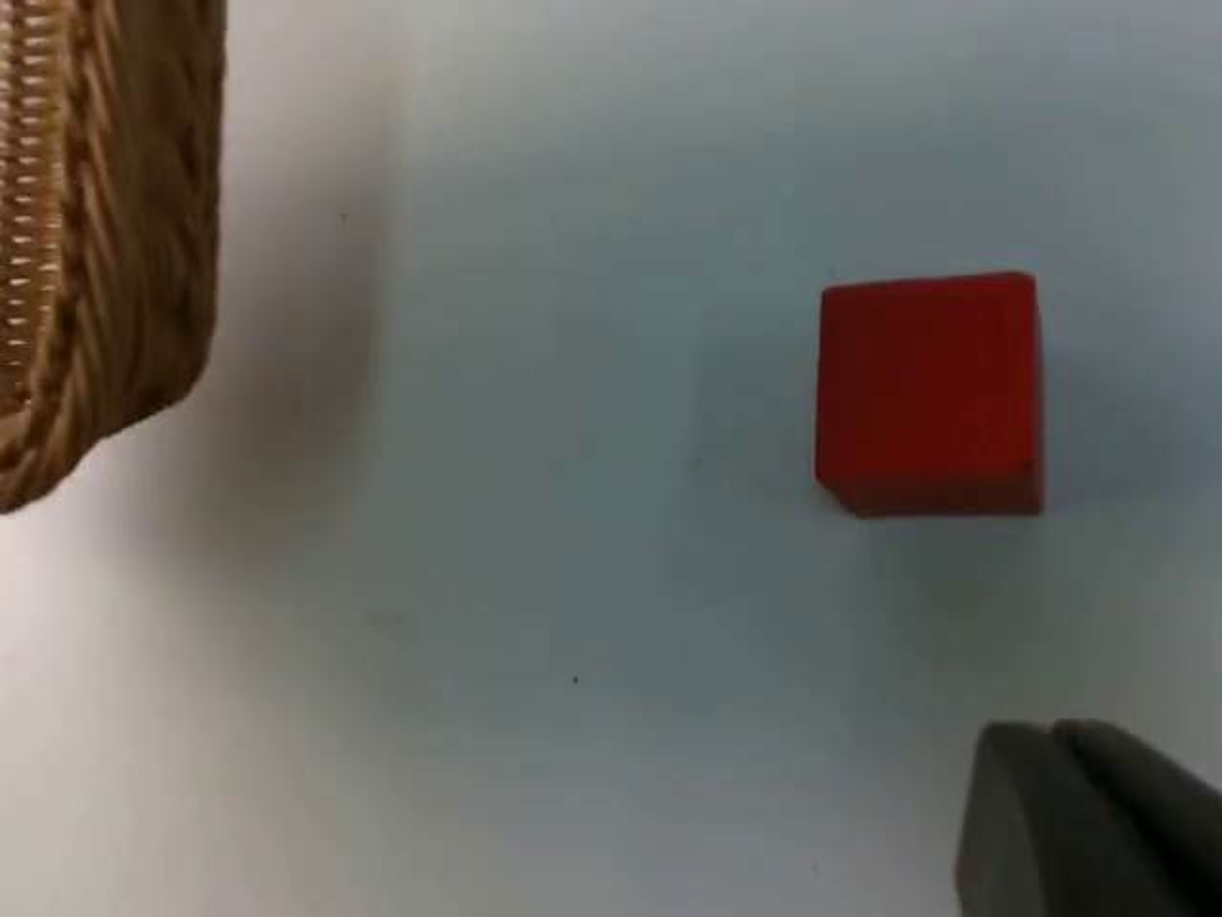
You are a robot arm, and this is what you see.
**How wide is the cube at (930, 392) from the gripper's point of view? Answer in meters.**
About 0.051 meters across.

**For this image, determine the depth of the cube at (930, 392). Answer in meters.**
It's about 0.276 meters away.

